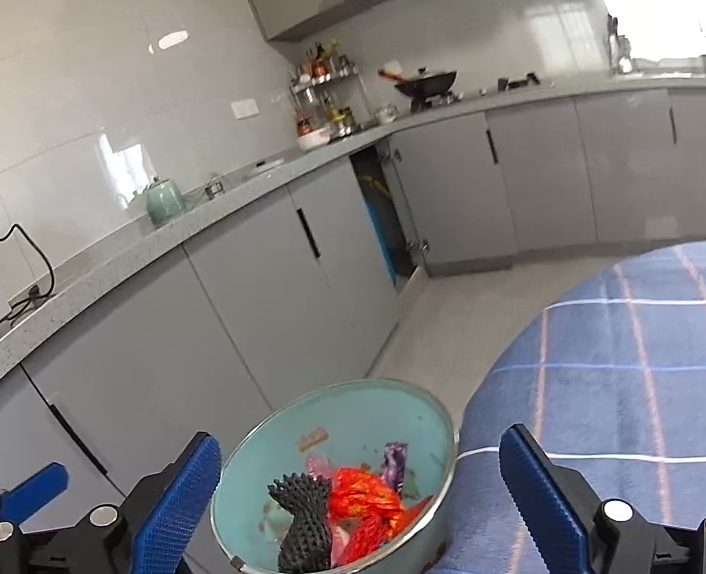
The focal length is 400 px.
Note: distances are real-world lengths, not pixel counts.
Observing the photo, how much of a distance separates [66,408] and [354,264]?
0.979 metres

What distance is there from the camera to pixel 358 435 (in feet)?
1.369

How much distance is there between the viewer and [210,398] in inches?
29.61

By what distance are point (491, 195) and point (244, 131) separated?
45.16 inches

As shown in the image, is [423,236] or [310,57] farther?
[310,57]

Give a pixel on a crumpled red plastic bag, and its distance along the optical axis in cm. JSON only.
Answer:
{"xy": [364, 499], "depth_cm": 34.0}

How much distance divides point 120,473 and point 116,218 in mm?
908

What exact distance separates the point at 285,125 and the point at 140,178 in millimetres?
968

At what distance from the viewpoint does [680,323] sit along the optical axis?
0.887 ft

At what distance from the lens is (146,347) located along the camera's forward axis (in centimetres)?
64.2

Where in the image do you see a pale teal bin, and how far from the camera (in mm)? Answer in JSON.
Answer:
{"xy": [264, 470], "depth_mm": 373}

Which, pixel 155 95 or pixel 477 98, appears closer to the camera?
pixel 155 95

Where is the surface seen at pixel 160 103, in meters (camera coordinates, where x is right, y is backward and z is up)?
(-0.740, -1.313, 0.733)

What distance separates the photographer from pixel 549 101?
4.405 ft

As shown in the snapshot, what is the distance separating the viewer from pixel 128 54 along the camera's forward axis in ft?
3.833

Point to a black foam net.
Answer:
[307,523]

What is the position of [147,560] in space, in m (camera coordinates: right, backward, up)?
(-0.042, -0.058, -0.053)

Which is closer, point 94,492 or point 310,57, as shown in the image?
point 94,492

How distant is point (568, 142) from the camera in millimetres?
1391

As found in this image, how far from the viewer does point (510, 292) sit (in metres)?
1.604
